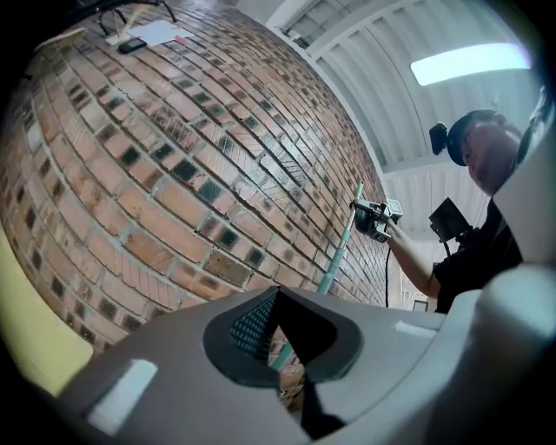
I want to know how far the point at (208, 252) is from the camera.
27.5 centimetres.

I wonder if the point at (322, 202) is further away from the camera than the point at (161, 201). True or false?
True.

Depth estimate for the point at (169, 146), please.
22.6 centimetres.

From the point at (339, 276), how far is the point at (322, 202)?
37.4 centimetres.

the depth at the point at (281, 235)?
39.4 centimetres.

